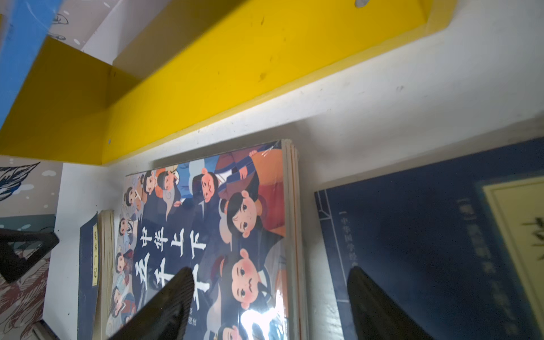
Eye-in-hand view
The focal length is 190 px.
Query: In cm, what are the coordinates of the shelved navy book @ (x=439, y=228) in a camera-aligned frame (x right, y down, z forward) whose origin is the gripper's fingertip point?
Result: 9.1, -2.0, 0.8
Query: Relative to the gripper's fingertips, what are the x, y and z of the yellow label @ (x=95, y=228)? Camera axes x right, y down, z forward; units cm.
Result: -30.7, 5.0, 24.1
